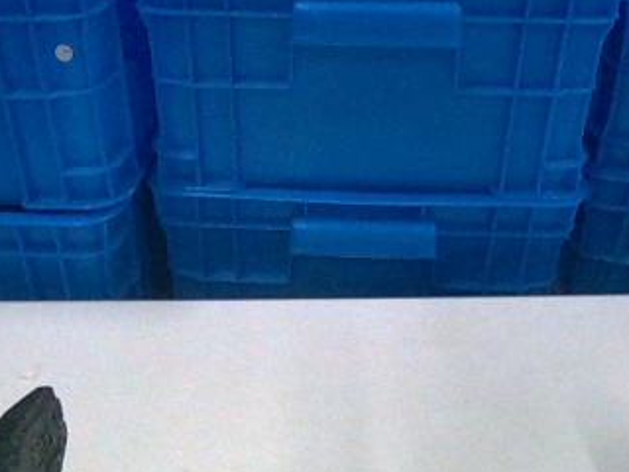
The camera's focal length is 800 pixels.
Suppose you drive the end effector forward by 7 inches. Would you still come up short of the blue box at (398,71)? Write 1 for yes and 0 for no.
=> 1
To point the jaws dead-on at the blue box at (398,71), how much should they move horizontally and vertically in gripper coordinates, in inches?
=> Right 1.6 inches, down 4.3 inches
